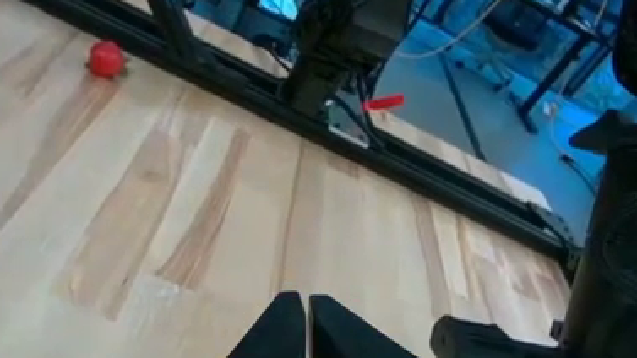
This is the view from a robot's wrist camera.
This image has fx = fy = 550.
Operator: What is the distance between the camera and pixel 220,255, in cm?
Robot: Pixel 220,255 sits about 40.0 cm away.
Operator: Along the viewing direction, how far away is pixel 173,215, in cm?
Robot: Maybe 40.9 cm.
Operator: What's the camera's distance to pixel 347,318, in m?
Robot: About 0.091 m.
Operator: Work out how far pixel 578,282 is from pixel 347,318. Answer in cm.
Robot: Roughly 23.9 cm.
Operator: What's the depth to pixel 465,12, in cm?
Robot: 429.6 cm or so.
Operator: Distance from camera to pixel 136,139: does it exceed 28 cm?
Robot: Yes.
